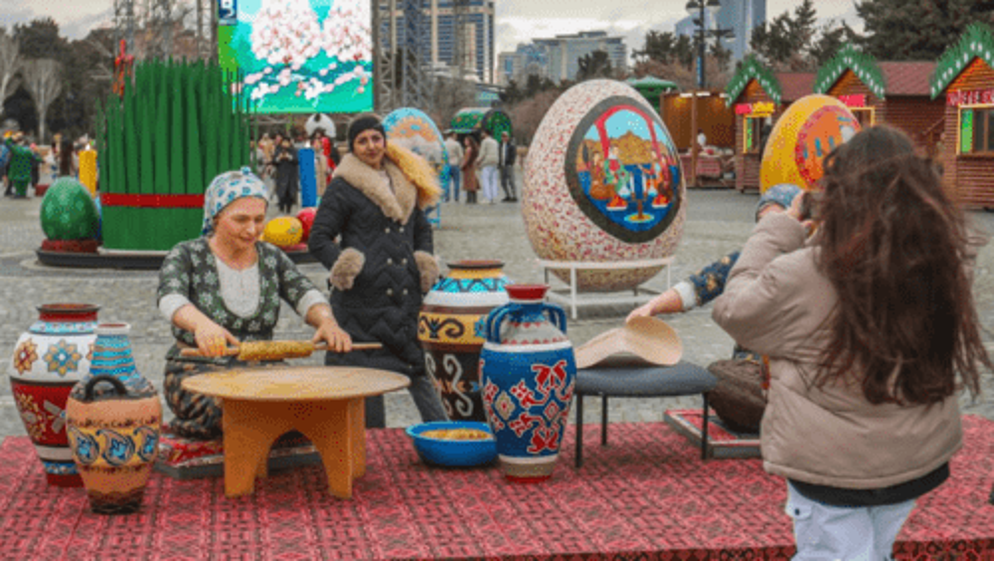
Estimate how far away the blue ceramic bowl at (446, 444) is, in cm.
595.7
